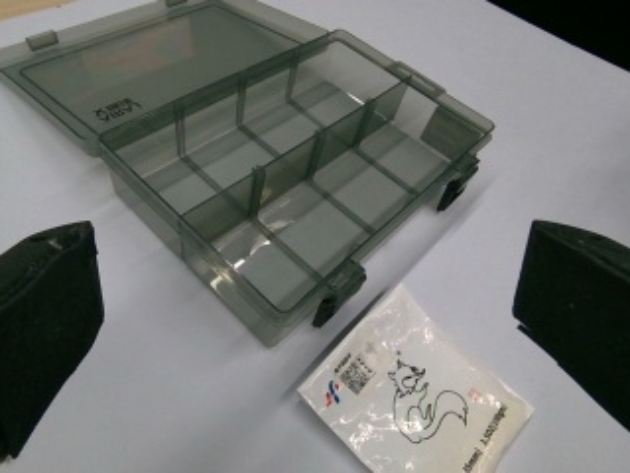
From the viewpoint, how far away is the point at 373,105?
27.1 centimetres

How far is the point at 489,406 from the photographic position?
0.199m

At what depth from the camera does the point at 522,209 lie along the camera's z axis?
299 millimetres

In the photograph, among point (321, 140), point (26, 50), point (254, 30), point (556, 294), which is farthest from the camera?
point (254, 30)

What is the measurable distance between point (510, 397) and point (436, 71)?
0.924 ft

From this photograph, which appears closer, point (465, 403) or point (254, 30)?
point (465, 403)

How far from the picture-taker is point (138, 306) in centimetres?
19.8

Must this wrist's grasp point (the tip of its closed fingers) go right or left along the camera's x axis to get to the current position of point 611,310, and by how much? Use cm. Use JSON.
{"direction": "right", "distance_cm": 4.8}

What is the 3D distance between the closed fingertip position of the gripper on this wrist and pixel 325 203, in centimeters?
15.1

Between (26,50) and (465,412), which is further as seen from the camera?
(26,50)

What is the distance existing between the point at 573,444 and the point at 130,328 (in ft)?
0.700

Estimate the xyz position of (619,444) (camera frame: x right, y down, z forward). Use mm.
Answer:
(144, 99, 214)

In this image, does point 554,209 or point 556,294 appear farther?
point 554,209

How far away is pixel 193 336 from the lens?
196 millimetres

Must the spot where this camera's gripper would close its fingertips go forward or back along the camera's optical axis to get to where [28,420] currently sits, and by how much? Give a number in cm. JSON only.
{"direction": "back", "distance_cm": 4.8}

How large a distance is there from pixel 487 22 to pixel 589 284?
470 mm

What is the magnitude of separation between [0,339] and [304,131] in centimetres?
25.7

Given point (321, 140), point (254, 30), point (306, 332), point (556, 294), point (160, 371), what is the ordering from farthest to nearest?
point (254, 30) > point (321, 140) > point (306, 332) > point (160, 371) > point (556, 294)

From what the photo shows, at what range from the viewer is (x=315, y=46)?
30.2 cm

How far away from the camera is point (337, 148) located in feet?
0.907

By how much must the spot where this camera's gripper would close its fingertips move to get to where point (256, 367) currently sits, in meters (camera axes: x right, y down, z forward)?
(-0.028, 0.058, 0.082)

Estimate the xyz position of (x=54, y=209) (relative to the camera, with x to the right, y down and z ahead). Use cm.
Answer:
(-14.0, -1.4, 21.8)

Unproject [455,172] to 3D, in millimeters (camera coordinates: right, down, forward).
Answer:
(80, -37, 253)

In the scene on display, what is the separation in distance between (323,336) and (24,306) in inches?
6.34

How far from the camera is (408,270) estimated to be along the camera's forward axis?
24.7 centimetres

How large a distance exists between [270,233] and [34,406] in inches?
6.98

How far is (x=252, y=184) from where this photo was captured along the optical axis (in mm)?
216
